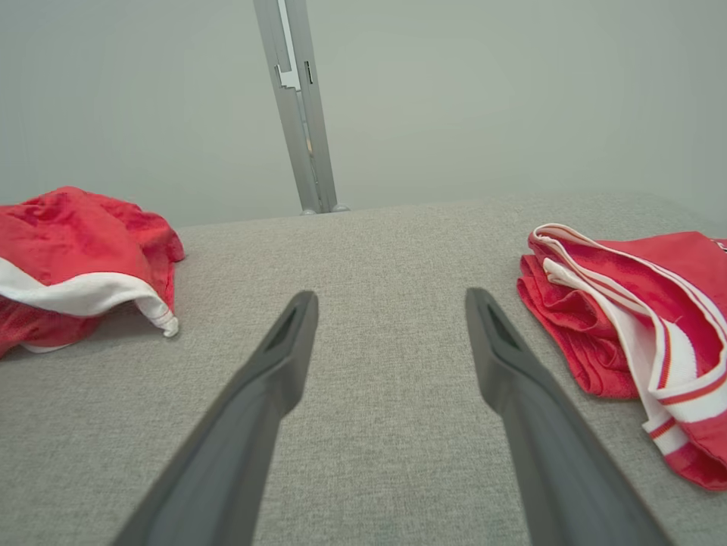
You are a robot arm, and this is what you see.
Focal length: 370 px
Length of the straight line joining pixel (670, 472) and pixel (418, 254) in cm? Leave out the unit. 22.3
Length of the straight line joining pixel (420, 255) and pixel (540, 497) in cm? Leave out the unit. 27.9
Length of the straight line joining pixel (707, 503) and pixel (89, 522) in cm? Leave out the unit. 28.9
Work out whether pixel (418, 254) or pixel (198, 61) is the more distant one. pixel (198, 61)
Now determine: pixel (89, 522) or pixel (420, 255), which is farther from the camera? pixel (420, 255)
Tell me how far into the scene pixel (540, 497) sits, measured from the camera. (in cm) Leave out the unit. 6.1
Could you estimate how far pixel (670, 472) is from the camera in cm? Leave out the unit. 16.7
